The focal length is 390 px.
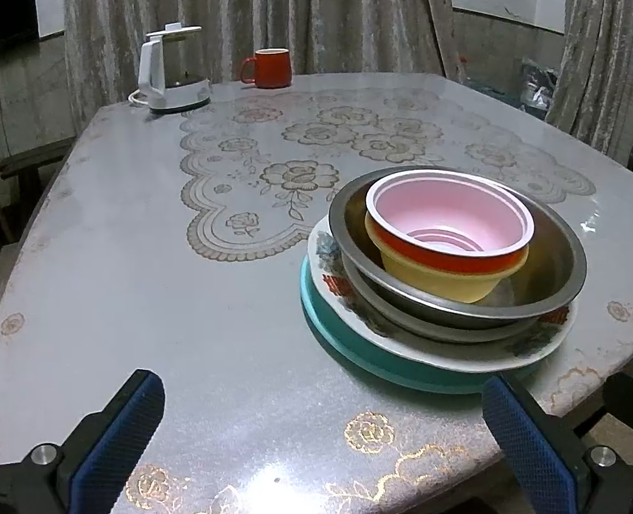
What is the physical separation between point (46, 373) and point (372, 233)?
245 millimetres

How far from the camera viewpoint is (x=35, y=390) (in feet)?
0.647

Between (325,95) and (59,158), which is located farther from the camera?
(59,158)

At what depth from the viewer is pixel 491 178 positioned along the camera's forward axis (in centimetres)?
45.1

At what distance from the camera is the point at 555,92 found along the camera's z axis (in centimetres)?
207.6

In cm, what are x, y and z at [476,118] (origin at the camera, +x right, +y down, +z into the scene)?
(31.2, -27.0, 66.5)

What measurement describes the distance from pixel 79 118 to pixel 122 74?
32.6cm

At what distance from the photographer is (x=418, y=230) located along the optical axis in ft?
0.952

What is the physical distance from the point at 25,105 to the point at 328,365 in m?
2.191

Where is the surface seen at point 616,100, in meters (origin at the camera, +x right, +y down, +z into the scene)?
(1.921, -1.011, 1.734)

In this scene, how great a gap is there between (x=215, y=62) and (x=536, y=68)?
2184 mm

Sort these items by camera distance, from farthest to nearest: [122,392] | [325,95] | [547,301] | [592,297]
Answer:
[325,95]
[592,297]
[547,301]
[122,392]

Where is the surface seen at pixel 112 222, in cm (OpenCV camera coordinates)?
(-21.5, -3.7, 36.1)

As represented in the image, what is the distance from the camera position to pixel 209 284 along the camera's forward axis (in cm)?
28.8

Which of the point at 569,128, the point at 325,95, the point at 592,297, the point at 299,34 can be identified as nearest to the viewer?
the point at 592,297

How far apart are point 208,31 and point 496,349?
6.412 feet

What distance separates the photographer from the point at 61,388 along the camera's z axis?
20.2 cm

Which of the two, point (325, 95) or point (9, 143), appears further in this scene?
point (9, 143)

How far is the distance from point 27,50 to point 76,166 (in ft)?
5.527

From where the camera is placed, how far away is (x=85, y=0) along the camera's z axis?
128.4 centimetres

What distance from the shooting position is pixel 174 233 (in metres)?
0.344

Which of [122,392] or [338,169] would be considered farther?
[338,169]

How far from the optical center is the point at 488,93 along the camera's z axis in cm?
216.3
